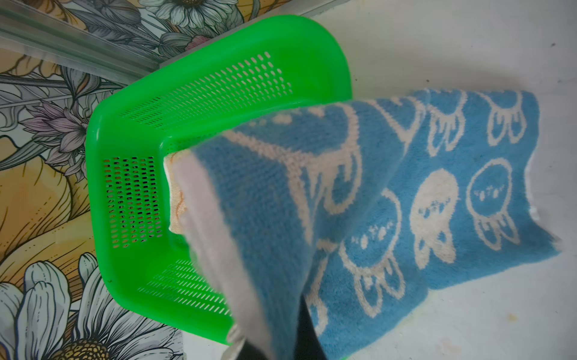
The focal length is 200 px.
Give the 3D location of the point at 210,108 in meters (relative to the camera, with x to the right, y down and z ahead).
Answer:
(-0.095, -0.081, 0.271)

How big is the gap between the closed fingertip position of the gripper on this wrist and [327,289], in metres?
0.027

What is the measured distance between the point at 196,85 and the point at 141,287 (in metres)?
0.271

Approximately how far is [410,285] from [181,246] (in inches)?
13.62

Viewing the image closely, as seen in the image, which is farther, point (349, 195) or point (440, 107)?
point (440, 107)

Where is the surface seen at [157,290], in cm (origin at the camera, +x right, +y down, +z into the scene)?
(-16.7, 14.9, 27.5)

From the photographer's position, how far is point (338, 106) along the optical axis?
0.089 metres

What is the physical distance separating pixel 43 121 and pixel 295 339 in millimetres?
410

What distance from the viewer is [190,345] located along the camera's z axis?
368 millimetres

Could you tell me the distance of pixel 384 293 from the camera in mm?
121

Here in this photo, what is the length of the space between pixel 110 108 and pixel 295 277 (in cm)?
33.0

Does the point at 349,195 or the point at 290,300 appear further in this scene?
the point at 349,195

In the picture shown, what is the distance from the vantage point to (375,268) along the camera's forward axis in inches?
4.79

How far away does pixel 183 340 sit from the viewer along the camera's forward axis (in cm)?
37.5

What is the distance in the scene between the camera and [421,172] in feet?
0.426

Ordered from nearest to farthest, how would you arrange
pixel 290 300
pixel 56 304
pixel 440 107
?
1. pixel 290 300
2. pixel 440 107
3. pixel 56 304

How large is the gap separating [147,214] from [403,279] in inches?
14.94

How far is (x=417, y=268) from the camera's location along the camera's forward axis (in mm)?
139

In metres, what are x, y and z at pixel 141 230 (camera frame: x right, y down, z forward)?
(-0.233, 0.090, 0.337)

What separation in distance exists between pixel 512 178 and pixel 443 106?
0.098 m

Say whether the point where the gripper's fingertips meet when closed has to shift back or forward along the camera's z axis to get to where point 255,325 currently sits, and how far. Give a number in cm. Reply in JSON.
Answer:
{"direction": "back", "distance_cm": 3.7}

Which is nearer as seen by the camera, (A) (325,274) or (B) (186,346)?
(A) (325,274)

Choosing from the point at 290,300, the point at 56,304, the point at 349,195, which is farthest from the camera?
the point at 56,304

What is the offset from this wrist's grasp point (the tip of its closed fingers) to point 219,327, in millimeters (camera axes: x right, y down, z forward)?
(-61, 94, 110)

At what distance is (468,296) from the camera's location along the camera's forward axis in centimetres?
19.3

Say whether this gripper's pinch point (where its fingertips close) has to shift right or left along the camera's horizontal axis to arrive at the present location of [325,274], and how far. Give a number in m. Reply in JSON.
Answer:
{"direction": "right", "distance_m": 0.024}

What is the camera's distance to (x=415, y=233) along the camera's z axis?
0.137 m
